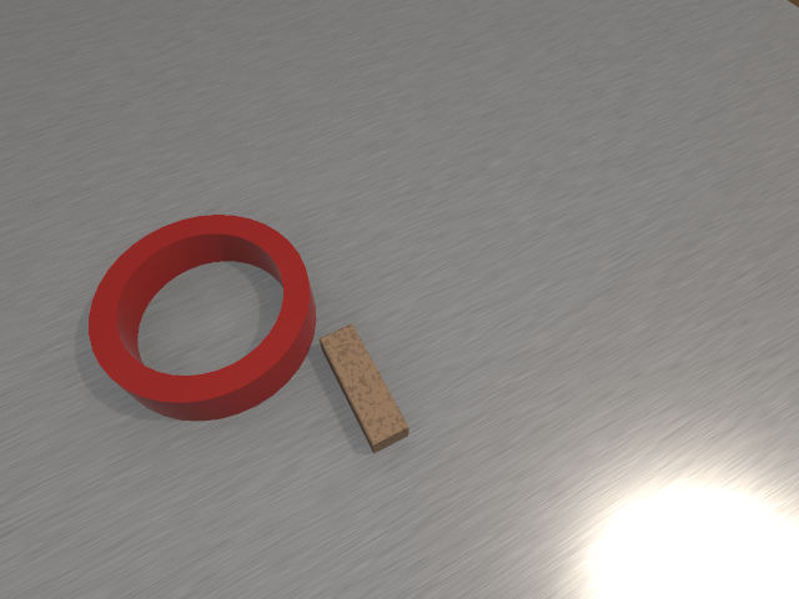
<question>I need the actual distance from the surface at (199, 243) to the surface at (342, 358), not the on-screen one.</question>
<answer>About 0.098 meters</answer>
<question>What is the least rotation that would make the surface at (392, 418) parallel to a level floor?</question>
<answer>About 1 degree</answer>
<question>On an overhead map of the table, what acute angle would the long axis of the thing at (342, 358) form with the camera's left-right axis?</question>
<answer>About 62 degrees</answer>
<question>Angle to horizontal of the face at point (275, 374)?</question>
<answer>About 90 degrees</answer>
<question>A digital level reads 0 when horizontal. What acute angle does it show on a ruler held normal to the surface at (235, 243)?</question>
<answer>About 0 degrees</answer>
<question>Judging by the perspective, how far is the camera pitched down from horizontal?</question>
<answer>About 59 degrees</answer>
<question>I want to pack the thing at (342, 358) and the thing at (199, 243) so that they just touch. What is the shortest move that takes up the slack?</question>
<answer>About 0.006 meters</answer>
